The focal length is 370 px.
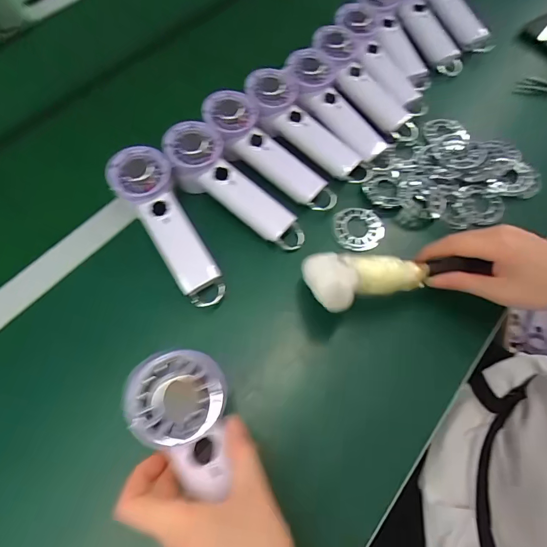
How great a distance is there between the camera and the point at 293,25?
0.90 metres

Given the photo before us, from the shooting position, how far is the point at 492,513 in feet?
1.27

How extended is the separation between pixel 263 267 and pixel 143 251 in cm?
14.1

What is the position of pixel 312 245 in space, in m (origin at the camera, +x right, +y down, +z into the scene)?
(0.046, -0.035, 0.434)

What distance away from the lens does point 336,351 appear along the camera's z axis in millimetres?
436

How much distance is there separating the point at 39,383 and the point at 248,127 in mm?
385

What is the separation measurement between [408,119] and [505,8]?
1.631ft

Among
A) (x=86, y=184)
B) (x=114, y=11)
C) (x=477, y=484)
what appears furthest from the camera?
(x=86, y=184)

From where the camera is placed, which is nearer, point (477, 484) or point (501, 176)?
point (477, 484)

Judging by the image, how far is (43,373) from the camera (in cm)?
41.7

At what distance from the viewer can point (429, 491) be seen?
44.9cm

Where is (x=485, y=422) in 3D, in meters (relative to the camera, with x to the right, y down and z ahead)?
(0.251, 0.175, 0.451)

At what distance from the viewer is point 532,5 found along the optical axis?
78.2cm

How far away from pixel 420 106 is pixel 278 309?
37.9cm

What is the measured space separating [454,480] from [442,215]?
30.6cm

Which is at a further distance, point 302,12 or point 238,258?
point 302,12

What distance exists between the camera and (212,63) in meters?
1.12

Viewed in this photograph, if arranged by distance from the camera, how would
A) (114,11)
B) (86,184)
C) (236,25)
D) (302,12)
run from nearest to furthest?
(114,11) → (86,184) → (302,12) → (236,25)

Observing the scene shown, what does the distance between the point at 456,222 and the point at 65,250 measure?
460 millimetres

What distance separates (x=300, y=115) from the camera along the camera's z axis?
1.593 feet

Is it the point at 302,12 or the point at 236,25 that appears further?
the point at 236,25

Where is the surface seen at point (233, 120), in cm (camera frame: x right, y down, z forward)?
(-4.9, -18.9, 44.2)

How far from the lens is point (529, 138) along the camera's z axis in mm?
638
